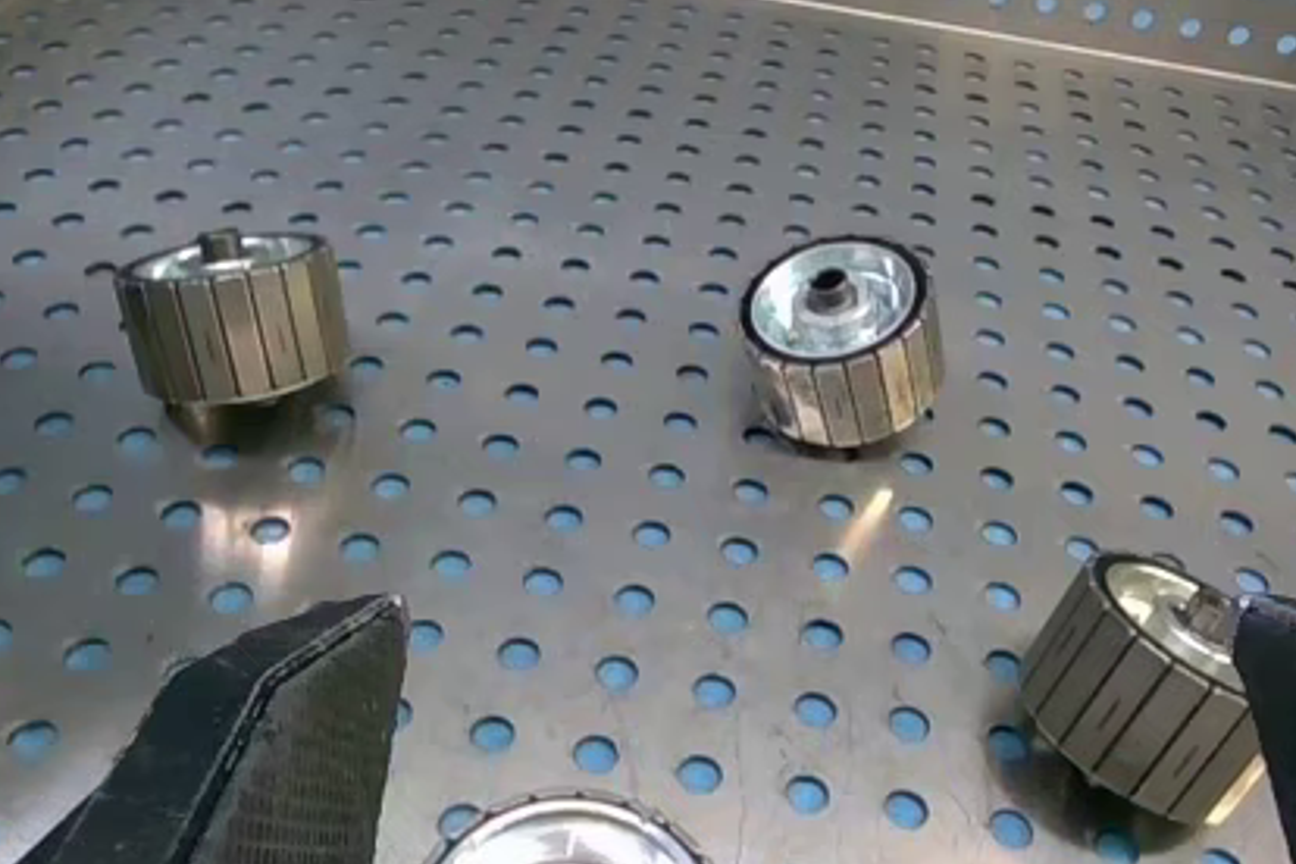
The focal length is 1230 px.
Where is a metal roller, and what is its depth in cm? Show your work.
Location: (1131, 680)
Edge pixels: (1108, 786), (1207, 587)
Size in pixels = √((1207 - 1108)² + (786 - 587)²) = 222 px
Physical size ≈ 3.1 cm
Depth = focal length · physical size / size in pixels = 1230 · 3.1 / 222 = 17.2 cm
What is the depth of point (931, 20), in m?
0.378
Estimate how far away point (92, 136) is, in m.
0.282
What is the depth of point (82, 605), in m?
0.187
